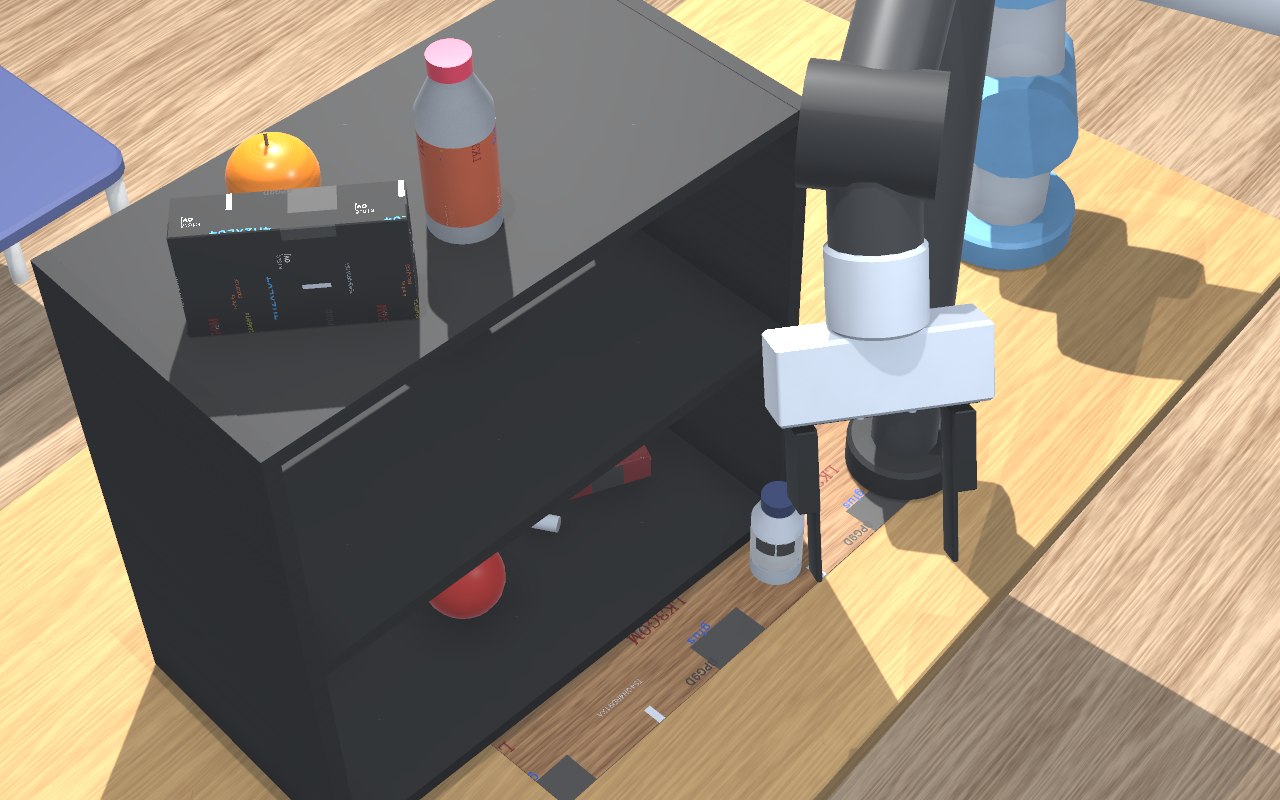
**how far away is pixel (419,681) from the camera in this shot
Use m.**
1.69 m

**The box near (294,258) and the bottle near (776,536): distance? Use m.**
0.57 m

**Looking at this photo, what's the depth of the bottle near (776,536)? Use m.**
1.72 m

**Of pixel (405,790) and the box near (294,258), which is a longer way from the camera?**
Pixel (405,790)

